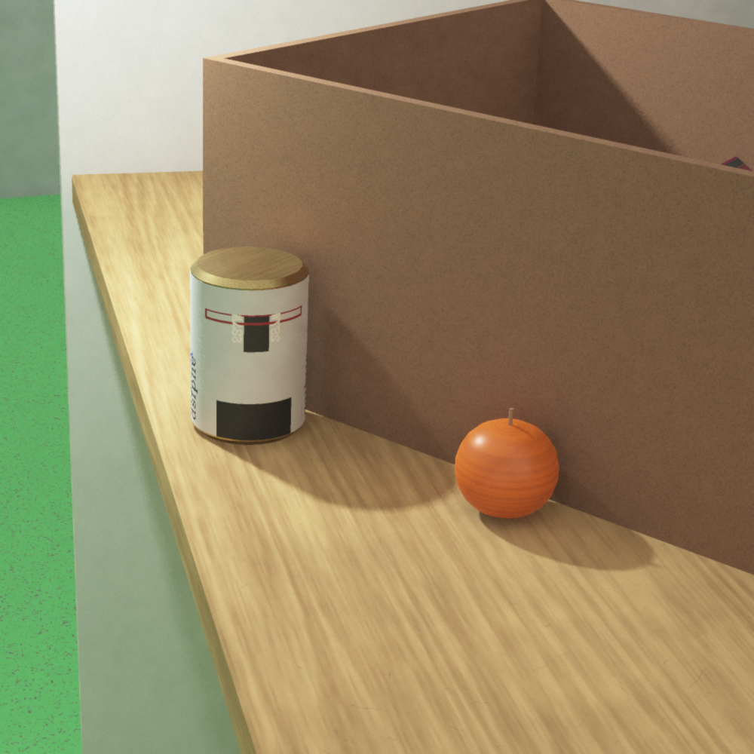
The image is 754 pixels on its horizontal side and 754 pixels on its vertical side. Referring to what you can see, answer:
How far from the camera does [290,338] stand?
984 mm

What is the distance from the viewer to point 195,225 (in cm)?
142.4

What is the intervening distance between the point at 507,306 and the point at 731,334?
142 mm

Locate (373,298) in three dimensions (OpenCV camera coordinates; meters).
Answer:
(-0.002, -0.049, 0.992)

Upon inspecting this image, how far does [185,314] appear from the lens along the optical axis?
1.213 m

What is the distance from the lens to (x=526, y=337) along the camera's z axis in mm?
926

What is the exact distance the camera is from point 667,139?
1.272 meters

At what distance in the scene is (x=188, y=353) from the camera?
1141 mm

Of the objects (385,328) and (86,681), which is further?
(86,681)

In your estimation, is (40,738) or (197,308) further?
(40,738)

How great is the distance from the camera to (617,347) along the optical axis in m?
0.889

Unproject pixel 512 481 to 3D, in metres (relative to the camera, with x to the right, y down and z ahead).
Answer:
(0.076, 0.059, 0.894)

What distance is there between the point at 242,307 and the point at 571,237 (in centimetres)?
20.8

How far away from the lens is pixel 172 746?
1.848 m

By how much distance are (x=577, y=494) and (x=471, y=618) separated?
145 millimetres

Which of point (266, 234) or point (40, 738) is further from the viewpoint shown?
point (40, 738)

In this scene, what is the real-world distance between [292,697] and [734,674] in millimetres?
218

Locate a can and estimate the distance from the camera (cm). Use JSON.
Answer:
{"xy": [248, 344], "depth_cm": 97.2}
